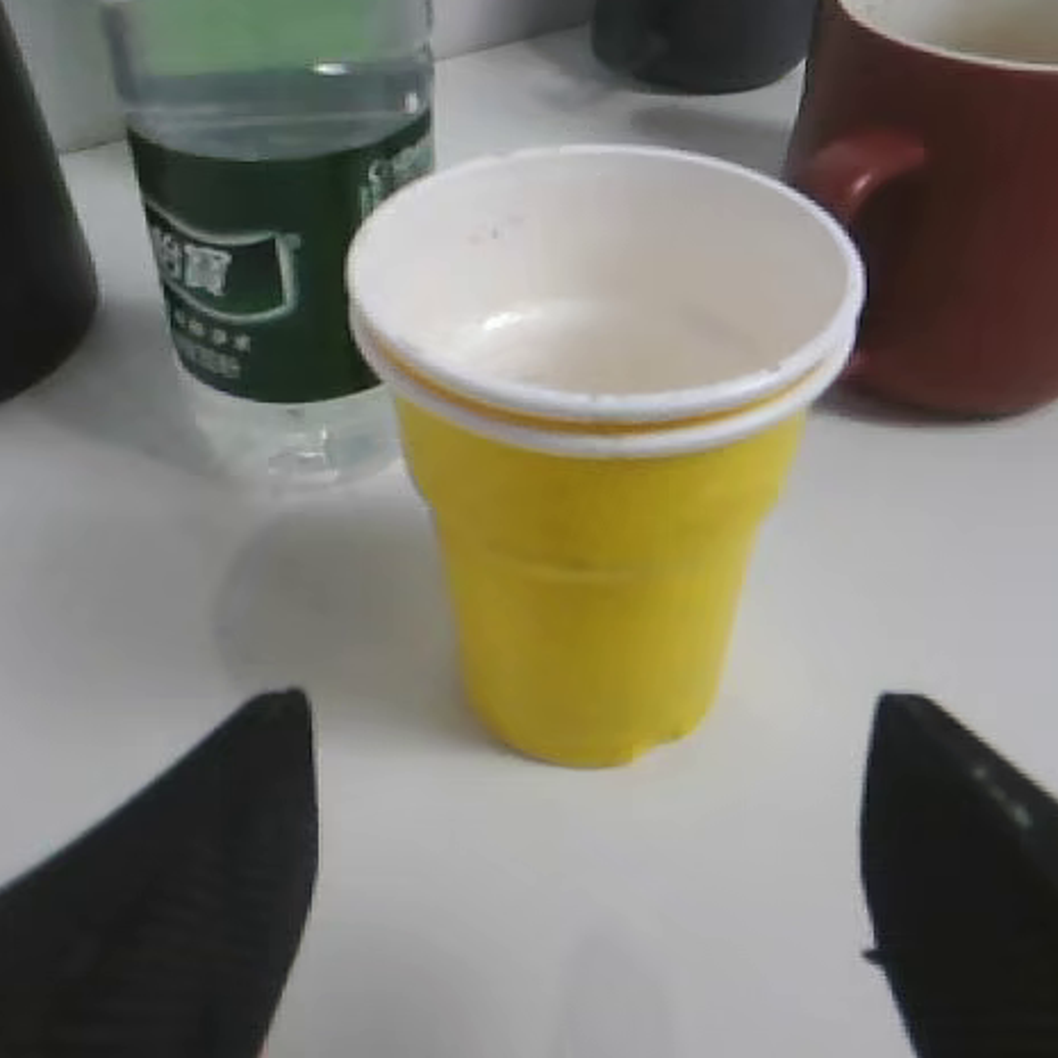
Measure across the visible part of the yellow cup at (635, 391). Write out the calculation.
Real span ≈ 9.0 cm
Edges: (560, 148), (723, 676)
Apparent span = √((723 - 560)² + (676 - 148)²) = 553 px
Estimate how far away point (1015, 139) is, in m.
0.223
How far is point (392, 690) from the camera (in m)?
0.196
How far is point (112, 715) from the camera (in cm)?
19.2
